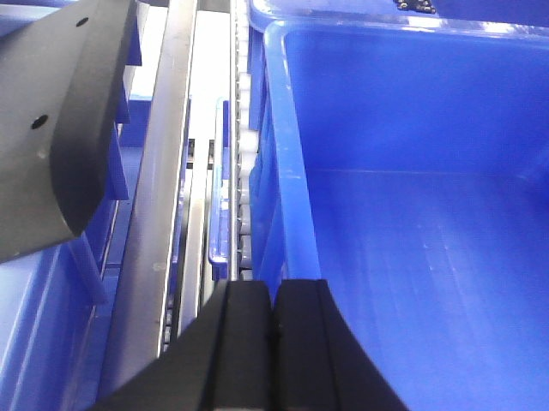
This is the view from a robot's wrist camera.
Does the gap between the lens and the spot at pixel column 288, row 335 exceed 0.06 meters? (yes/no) yes
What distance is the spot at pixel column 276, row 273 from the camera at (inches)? 9.7 inches
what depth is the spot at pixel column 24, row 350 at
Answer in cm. 18.0 centimeters
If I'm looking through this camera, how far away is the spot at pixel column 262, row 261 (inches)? 11.8 inches
